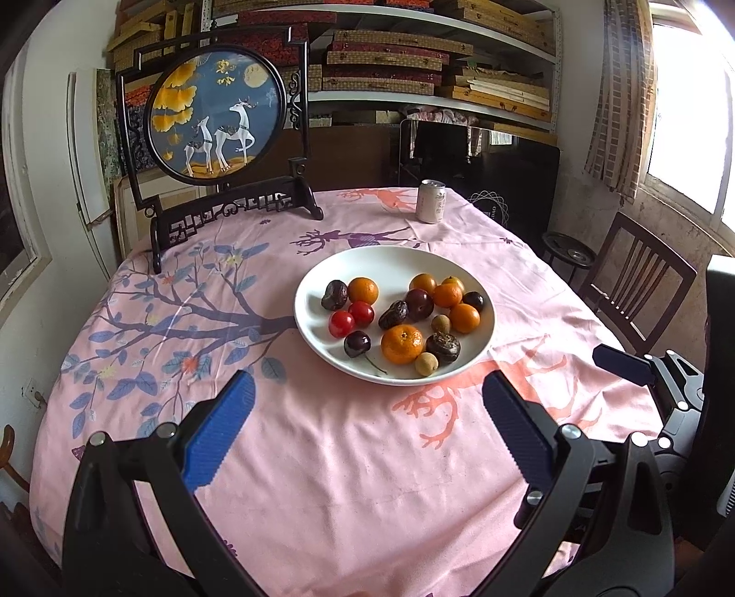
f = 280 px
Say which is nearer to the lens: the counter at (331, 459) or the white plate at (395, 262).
The counter is the nearer one.
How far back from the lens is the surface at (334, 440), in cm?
Estimated at 23.6 cm.
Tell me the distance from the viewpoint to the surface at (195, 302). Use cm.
Its depth is about 37.9 cm.
